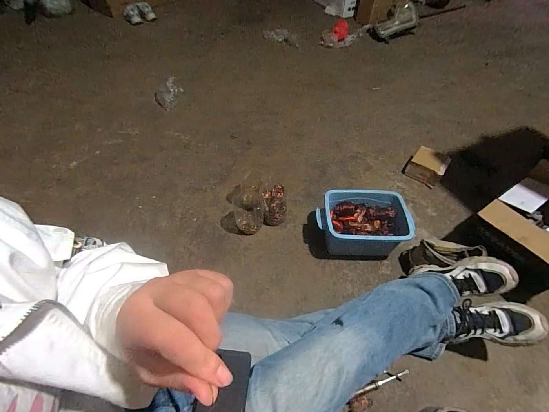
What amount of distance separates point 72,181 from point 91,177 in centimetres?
7.7

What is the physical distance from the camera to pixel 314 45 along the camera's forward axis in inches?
74.28

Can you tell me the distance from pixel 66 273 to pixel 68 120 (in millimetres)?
1765

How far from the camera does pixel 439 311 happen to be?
0.63 metres

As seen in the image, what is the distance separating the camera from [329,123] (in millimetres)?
1431

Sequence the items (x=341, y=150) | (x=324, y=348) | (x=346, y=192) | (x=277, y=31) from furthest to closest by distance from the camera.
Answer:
(x=277, y=31) → (x=341, y=150) → (x=346, y=192) → (x=324, y=348)

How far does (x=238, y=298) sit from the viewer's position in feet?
2.75

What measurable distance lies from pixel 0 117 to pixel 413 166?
7.349 ft

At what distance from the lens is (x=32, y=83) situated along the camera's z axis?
177.0 cm

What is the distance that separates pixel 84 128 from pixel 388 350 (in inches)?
73.79

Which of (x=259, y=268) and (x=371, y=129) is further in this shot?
(x=371, y=129)

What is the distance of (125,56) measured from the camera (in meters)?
2.05

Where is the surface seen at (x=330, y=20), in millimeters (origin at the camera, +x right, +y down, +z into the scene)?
(449, -1491, 2133)

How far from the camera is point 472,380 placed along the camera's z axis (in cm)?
67.9

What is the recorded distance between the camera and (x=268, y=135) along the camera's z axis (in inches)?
55.34

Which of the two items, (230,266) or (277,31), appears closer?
(230,266)

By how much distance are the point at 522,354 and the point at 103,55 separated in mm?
2862

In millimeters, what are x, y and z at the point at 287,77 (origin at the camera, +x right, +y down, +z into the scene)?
(84, -845, 1743)

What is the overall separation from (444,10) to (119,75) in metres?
2.33

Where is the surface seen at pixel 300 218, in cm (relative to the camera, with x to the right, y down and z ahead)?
(10.1, 4.9, 103.1)

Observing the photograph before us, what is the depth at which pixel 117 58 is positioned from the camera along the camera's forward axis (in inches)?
80.53

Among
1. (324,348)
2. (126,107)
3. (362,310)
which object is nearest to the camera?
(324,348)
